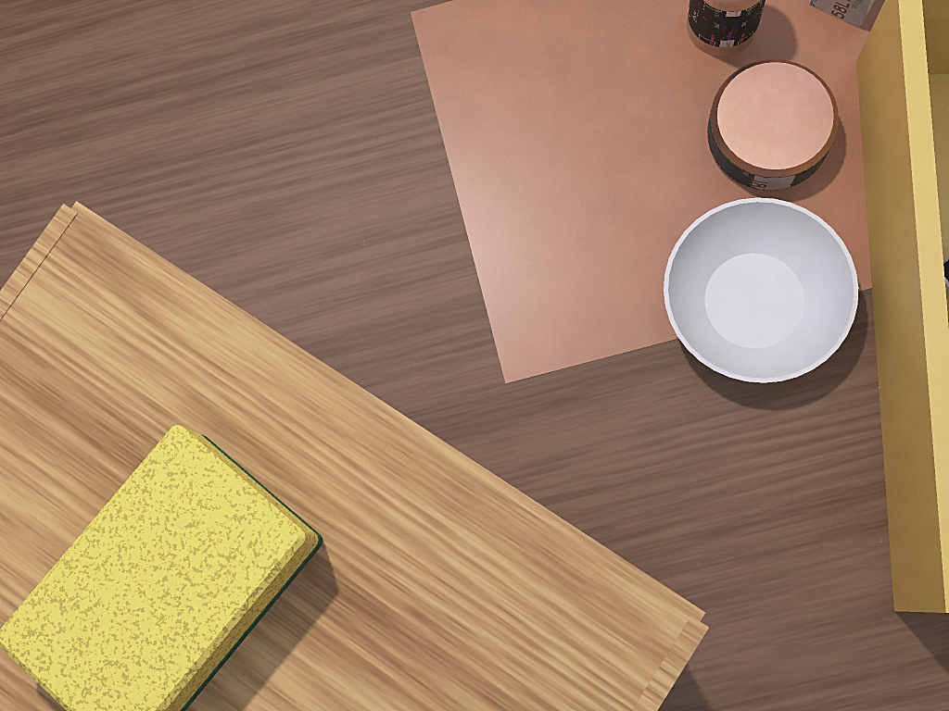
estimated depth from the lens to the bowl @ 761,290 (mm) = 825
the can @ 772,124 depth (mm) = 816
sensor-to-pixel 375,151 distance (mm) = 879
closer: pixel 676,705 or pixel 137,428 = pixel 137,428
